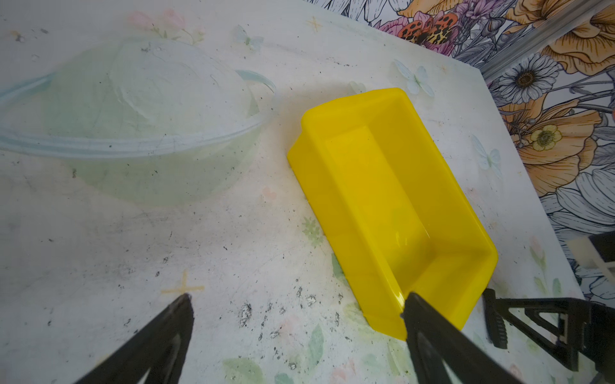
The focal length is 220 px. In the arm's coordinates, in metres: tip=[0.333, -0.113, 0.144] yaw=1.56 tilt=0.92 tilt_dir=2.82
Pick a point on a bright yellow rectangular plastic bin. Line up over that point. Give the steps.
Bright yellow rectangular plastic bin: at (404, 231)
Spot straight below the gripper: (244, 295)
Gap right in the picture ~ 0.223 m
Gap up in the picture ~ 0.074 m
Picture right, in the arm's axes = (cos(yaw), sin(yaw)) = (cos(1.56), sin(1.56)) = (0.011, 1.000)
Picture up, in the arm's axes = (-sin(yaw), cos(yaw)) = (-1.000, 0.011)
Move = gap right * picture right + gap up * picture up = 0.223 * (0.011, 1.000) + 0.074 * (-1.000, 0.011) = (-0.072, 0.224) m
New position = tip + move = (0.333, -0.113) + (-0.072, 0.224) = (0.261, 0.111) m
Length of the move = sqrt((-0.072)**2 + 0.224**2) = 0.235 m
Lined up to begin with (within 0.02 m)? 0.235 >= 0.02, so no
